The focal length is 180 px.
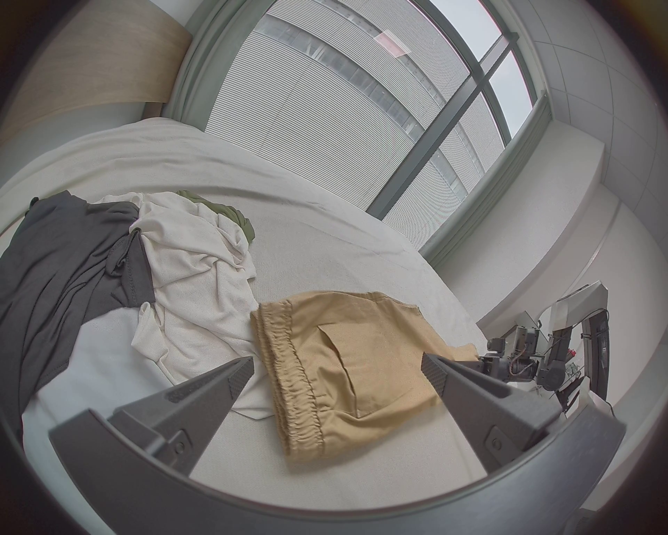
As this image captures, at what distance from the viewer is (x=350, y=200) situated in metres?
1.353

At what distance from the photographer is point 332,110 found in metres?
0.881

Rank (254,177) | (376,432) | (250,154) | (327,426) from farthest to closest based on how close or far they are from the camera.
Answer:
(250,154) > (254,177) > (376,432) > (327,426)

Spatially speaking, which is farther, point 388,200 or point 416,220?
point 416,220

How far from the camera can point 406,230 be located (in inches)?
62.84

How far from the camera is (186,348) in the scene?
0.122 metres

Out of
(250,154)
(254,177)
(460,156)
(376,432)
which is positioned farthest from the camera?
(460,156)

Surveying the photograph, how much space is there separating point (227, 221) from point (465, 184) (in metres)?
1.976

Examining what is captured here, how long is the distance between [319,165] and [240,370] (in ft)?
4.123

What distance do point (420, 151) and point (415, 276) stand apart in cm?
103.3

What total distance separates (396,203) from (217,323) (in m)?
1.504

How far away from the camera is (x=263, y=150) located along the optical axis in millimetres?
931

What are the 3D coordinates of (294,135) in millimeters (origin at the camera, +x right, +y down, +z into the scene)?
(-232, -800, 927)

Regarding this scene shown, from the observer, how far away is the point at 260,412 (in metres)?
0.136

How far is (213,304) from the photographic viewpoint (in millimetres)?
158

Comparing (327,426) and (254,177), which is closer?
(327,426)

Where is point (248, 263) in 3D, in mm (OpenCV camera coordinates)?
(-128, -6, 257)

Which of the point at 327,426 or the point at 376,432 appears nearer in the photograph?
the point at 327,426

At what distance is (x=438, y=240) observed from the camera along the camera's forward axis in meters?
1.633

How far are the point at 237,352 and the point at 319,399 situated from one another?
9.1 cm

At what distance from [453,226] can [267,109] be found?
1.820 metres

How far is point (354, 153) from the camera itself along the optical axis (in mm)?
1107

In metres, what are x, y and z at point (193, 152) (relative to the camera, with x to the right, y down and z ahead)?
(-0.450, -0.369, 0.424)
